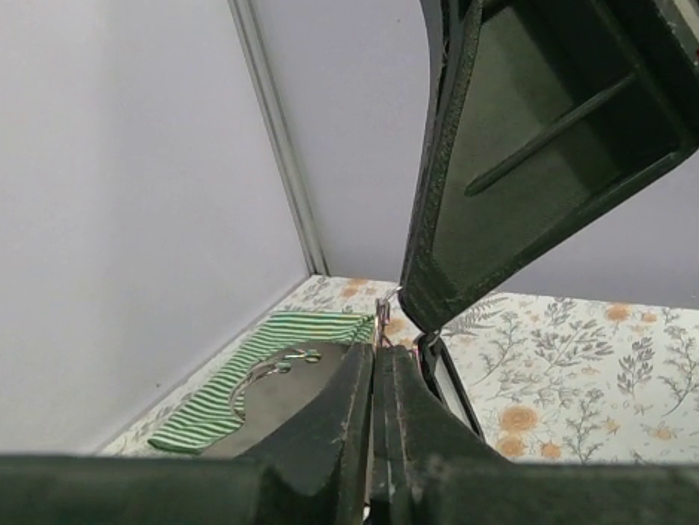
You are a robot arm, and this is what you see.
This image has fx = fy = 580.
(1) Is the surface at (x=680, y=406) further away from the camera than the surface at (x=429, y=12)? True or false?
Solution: True
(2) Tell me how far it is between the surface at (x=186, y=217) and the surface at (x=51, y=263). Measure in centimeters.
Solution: 20.0 cm
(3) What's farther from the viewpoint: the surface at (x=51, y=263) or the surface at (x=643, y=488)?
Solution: The surface at (x=51, y=263)
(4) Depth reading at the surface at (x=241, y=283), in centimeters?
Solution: 93.5 cm
